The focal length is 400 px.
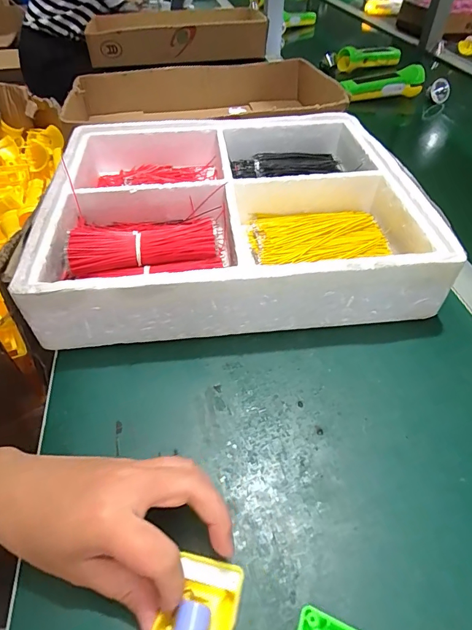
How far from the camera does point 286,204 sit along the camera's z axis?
1.485ft

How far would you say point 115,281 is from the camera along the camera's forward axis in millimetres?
323

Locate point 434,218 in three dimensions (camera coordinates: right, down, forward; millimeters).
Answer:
(187, -92, 373)

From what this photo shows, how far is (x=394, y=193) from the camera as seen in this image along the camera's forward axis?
413 millimetres

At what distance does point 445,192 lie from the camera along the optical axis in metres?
1.10

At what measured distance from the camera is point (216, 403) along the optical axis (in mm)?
340

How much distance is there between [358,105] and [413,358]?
0.59 metres

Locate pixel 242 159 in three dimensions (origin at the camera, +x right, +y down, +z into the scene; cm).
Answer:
(0.8, -21.8, 53.9)

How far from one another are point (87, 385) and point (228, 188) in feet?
0.79

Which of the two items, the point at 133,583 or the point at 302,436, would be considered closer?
the point at 133,583

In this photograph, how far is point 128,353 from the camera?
1.217 ft

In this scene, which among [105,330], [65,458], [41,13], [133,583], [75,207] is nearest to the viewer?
[133,583]

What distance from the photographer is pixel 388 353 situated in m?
0.37

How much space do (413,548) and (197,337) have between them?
224mm

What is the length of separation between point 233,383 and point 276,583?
5.53 inches

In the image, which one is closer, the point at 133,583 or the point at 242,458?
the point at 133,583

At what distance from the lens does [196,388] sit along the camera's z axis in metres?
0.35

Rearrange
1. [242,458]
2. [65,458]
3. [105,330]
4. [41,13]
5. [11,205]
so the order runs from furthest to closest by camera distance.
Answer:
1. [41,13]
2. [11,205]
3. [105,330]
4. [242,458]
5. [65,458]

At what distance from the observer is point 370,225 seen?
0.43 metres

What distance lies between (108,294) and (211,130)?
305 mm

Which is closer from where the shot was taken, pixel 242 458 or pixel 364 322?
pixel 242 458

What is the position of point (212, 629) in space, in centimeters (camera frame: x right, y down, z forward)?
(-1.3, 17.2, 24.0)

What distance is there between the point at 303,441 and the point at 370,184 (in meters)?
0.29
